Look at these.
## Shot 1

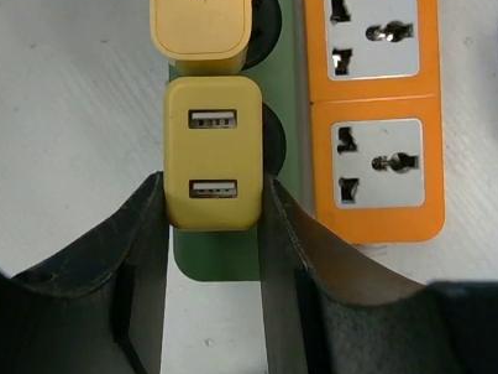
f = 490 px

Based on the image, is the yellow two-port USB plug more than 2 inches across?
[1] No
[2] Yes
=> [1] No
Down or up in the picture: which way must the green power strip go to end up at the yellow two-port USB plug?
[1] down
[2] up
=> [2] up
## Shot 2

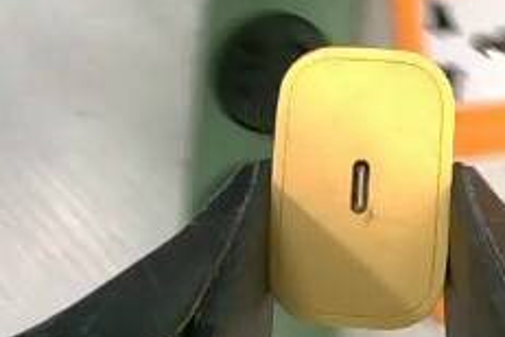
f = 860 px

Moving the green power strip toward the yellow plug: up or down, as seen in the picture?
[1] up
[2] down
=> [2] down
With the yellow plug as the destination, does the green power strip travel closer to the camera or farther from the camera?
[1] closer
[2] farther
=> [1] closer
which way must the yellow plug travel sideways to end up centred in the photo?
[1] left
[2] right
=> [1] left
